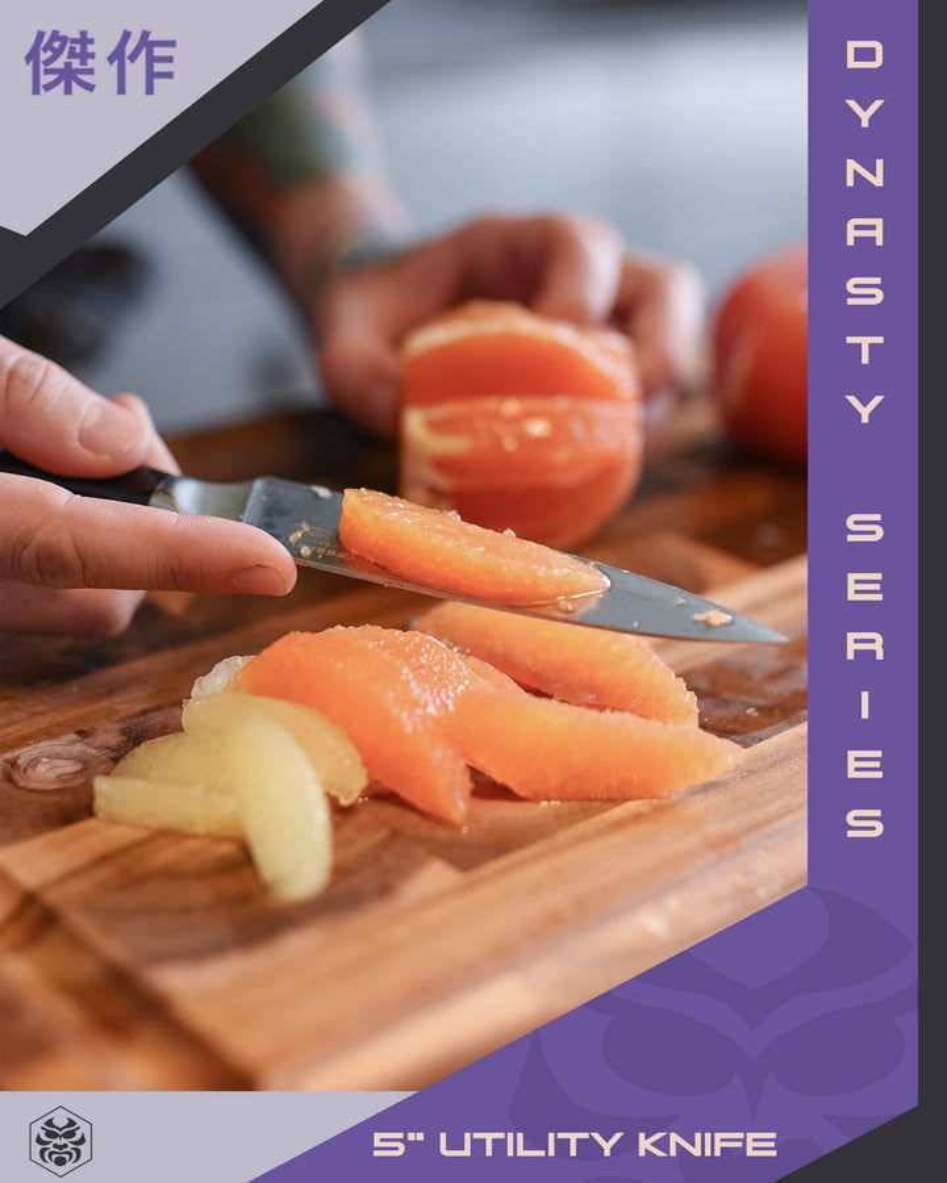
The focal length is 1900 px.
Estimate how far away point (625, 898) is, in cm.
39.8
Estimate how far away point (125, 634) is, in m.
0.482
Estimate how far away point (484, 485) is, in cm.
51.2
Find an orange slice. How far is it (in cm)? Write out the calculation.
Pixel: (567, 661)
Edge pixels: (425, 614), (696, 701)
Apparent size = sqrt((696 - 425)^2 + (701 - 614)^2) = 285 px
True size: about 6.6 cm
Distance = focal length * true size / apparent size = 1900 * 6.6 / 285 = 44.0 cm
